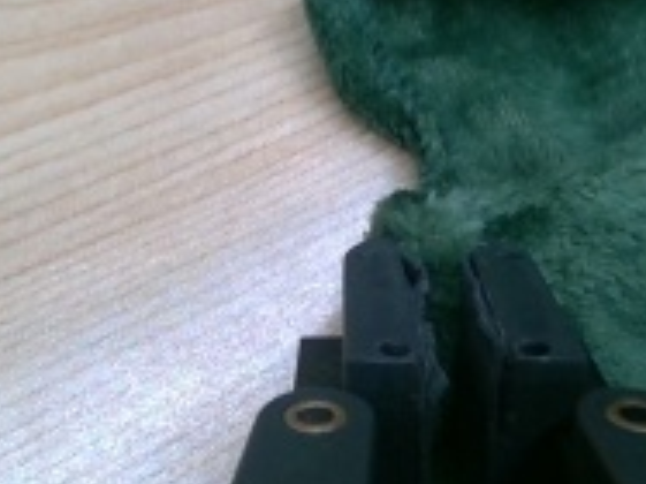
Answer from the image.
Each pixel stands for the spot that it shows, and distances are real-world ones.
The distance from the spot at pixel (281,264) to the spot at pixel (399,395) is 4.7 centimeters.
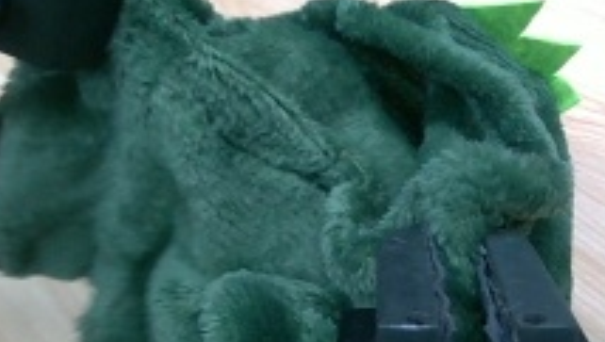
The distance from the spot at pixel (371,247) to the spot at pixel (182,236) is 5.1 centimeters.
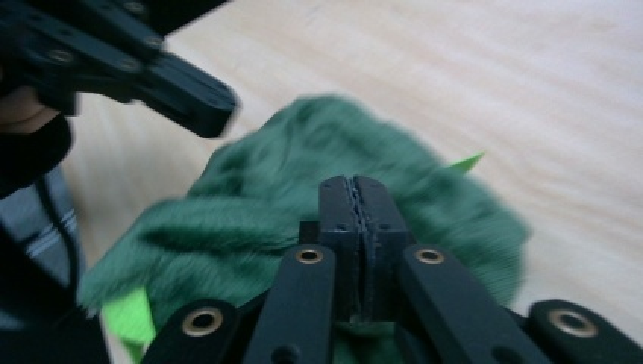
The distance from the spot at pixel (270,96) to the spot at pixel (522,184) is 21.4 centimeters.
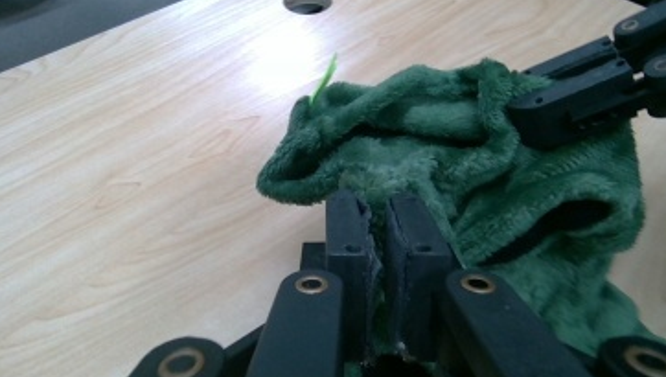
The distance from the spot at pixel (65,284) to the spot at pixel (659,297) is 34.6 centimeters.
